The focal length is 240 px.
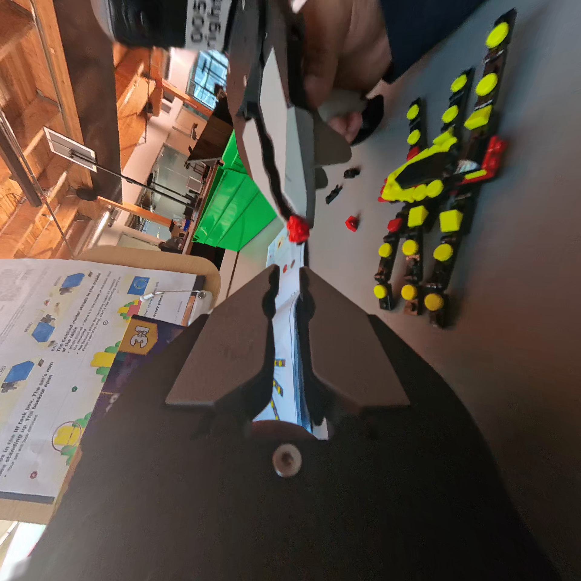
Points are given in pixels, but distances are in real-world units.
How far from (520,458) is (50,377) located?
44.4 centimetres

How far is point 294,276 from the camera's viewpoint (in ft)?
0.866

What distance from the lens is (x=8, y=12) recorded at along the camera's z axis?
286.4 cm

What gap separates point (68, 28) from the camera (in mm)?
3099

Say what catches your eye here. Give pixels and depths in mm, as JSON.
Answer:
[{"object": "green bin", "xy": [232, 207], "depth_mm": 391}, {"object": "spider model", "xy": [434, 188], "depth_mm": 124}]

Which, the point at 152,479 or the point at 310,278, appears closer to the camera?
the point at 152,479

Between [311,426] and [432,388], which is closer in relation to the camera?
[432,388]

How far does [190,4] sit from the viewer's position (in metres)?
0.150

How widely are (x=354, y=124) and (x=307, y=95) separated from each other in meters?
0.060

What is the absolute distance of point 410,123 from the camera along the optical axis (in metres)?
0.174

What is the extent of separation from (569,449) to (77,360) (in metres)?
0.437

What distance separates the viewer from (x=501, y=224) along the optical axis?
11.1 cm

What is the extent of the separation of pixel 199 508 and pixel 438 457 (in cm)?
5.0

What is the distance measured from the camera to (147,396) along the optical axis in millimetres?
66

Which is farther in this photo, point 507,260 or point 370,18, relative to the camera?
point 370,18

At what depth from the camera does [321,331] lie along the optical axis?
0.287 ft

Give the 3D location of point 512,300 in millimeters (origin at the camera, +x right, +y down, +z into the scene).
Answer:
(90, 4, 98)

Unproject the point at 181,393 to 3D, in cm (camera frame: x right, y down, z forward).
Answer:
(-3.0, 2.8, 6.7)
